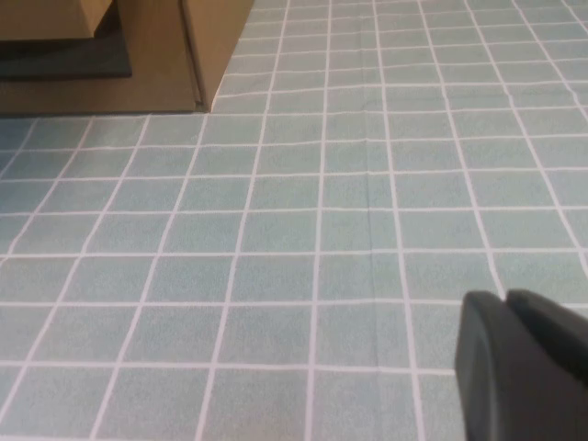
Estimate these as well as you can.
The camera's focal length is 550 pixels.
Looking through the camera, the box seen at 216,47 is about 48.7 centimetres away.
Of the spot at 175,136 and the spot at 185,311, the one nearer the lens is the spot at 185,311.
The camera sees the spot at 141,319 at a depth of 30.0 centimetres.
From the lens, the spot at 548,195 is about 35.3 centimetres away.
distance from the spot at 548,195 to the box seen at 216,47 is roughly 29.6 centimetres
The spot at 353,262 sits 32.0 centimetres from the camera.
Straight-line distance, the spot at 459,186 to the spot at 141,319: 21.7 centimetres.
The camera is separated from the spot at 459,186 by 36.7 centimetres.
